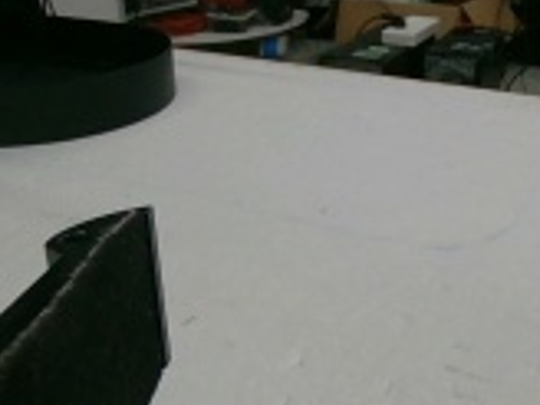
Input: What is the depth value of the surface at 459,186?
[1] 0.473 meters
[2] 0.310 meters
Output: [2] 0.310 meters
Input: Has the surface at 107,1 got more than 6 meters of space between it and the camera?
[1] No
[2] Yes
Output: [1] No
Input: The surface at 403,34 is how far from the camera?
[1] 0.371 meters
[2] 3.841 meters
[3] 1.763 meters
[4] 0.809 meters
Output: [3] 1.763 meters
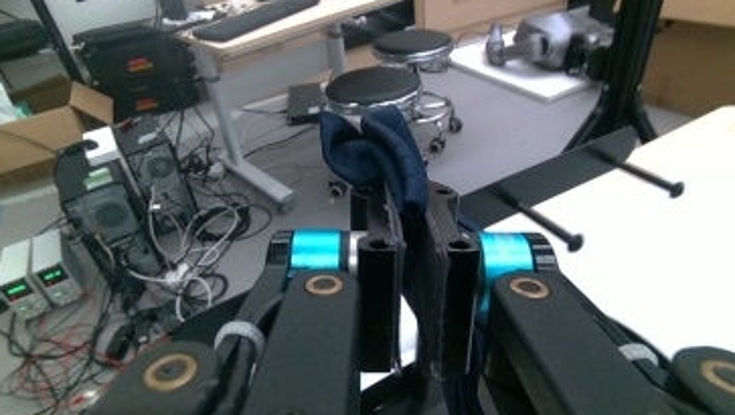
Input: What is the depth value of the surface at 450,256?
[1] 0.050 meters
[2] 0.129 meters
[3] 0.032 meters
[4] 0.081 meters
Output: [4] 0.081 meters
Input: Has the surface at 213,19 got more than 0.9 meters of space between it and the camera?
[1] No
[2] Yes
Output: [2] Yes
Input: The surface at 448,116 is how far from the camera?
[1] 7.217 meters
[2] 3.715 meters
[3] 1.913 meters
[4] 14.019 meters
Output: [3] 1.913 meters
